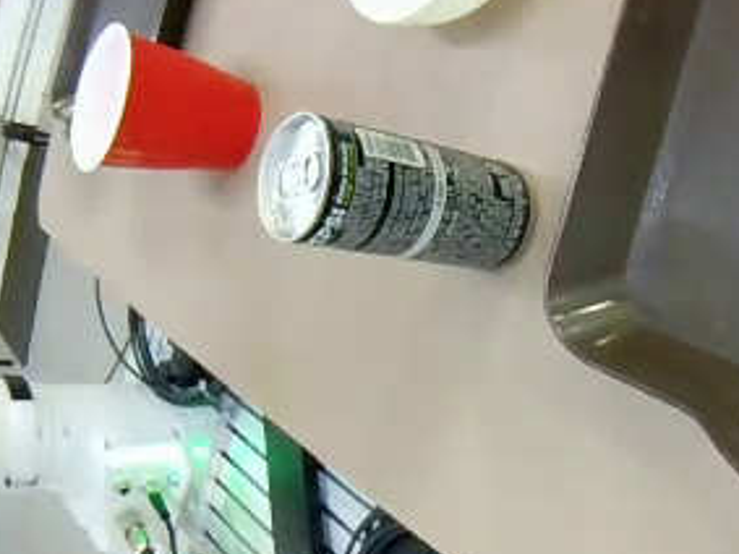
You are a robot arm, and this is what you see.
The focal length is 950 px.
What's the length of the vector from pixel (x=628, y=145) to pixel (x=416, y=372), in mm? Return JSON. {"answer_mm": 170}
depth of pixel (x=100, y=505)
Give it in mm. Return JSON. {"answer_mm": 947}
Along the optical axis, what's the offset from pixel (x=544, y=529) to pixel (x=416, y=372), in mm? Return JSON. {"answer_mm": 82}
Which is nearer in depth, pixel (x=139, y=218) or pixel (x=43, y=30)? Return JSON. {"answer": "pixel (x=139, y=218)"}
how far between pixel (x=139, y=218) and pixel (x=544, y=529)
Give it in mm. Return JSON. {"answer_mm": 520}
I need to know: is pixel (x=628, y=145) over 900mm from the camera? Return JSON. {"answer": false}
I'd like to know the distance between pixel (x=43, y=30) and pixel (x=181, y=37). Give it in mm. Return JSON. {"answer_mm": 3253}
